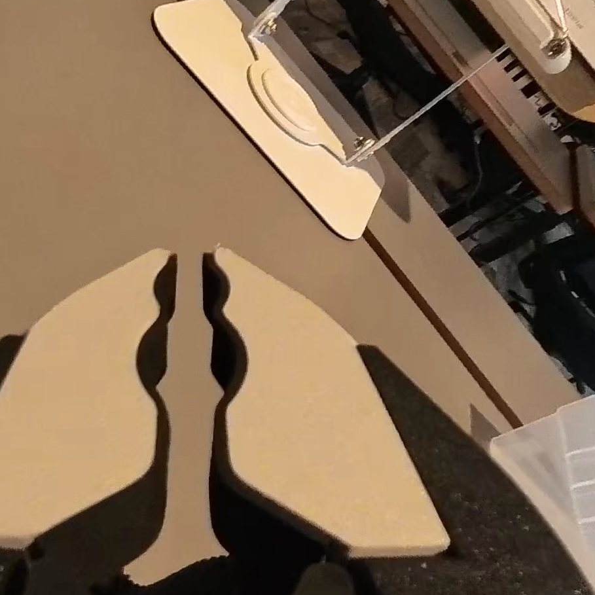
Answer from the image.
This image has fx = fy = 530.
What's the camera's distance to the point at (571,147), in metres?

About 2.254 m

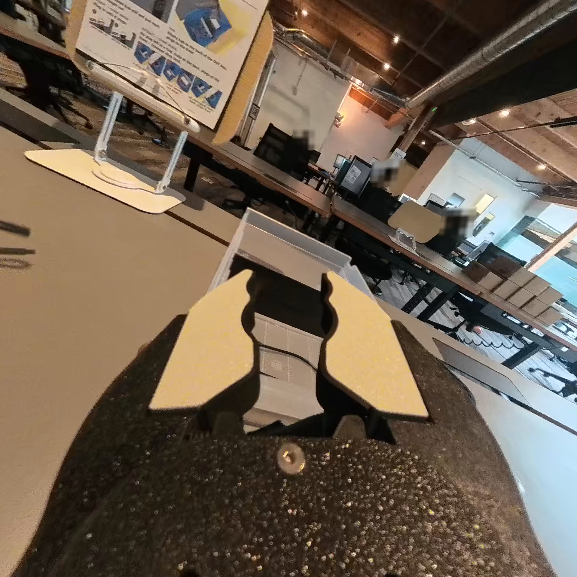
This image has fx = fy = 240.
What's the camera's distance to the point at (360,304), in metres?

About 0.102 m

